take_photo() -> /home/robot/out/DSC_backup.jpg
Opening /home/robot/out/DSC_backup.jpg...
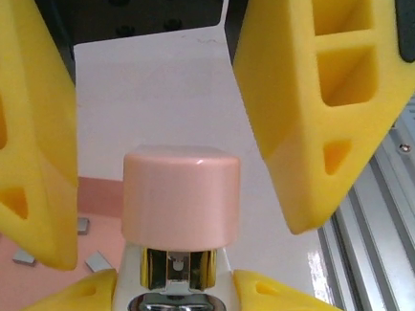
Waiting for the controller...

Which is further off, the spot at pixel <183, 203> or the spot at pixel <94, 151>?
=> the spot at pixel <94, 151>
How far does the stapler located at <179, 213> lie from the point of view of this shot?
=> 6.1 cm
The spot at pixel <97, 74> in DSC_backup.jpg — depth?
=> 43.6 cm
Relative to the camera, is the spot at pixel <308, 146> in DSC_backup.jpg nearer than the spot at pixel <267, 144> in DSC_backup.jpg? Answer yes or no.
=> yes
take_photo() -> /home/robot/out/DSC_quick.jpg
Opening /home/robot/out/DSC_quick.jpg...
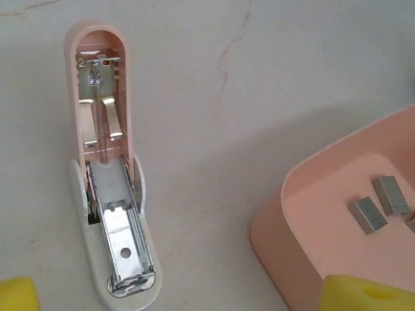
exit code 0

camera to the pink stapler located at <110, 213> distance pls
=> 14.9 cm
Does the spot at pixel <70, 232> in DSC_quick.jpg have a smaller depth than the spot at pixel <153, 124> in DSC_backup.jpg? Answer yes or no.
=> yes
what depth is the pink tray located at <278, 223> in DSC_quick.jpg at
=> 15.1 cm
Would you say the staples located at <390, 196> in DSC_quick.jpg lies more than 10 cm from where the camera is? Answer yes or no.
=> yes
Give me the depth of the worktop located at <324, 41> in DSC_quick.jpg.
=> 28.2 cm
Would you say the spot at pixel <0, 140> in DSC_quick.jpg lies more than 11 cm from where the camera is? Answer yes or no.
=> yes
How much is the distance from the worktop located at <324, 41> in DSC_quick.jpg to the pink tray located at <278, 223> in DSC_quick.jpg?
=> 18.1 cm
